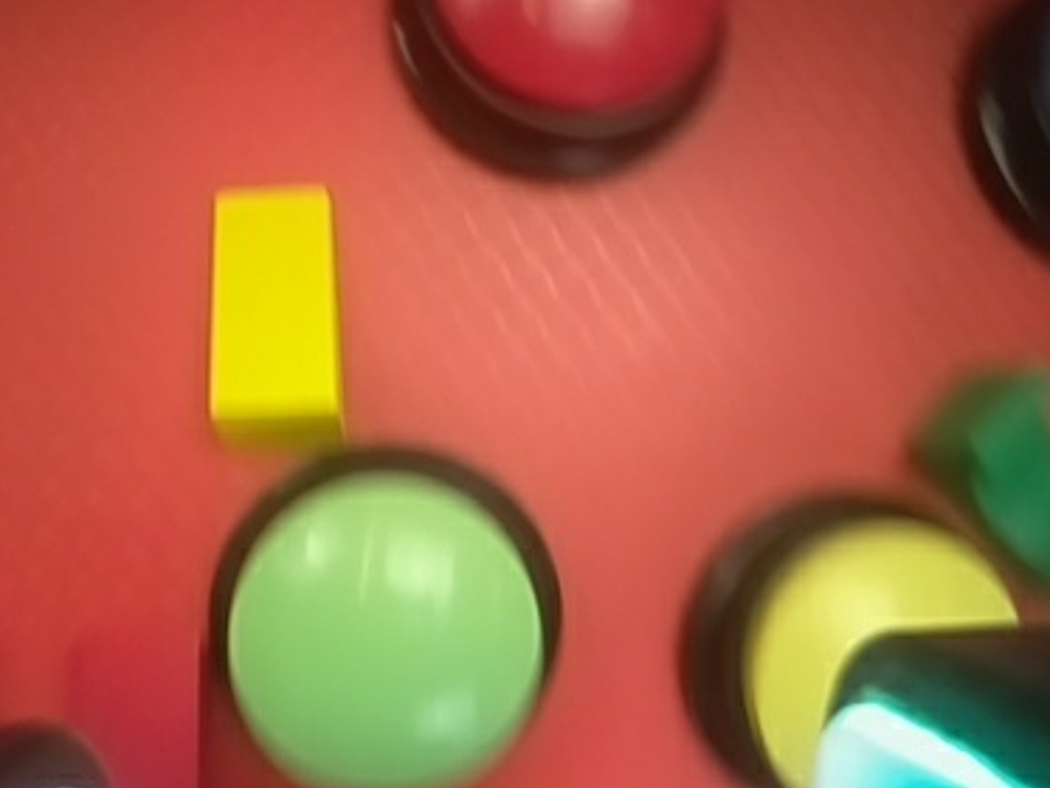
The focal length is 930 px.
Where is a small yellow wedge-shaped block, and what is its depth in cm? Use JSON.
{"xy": [280, 372], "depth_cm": 21.7}
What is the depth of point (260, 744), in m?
0.232
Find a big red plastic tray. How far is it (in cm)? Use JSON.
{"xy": [128, 12], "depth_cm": 23.7}
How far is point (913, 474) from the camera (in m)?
0.252
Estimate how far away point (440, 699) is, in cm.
20.6
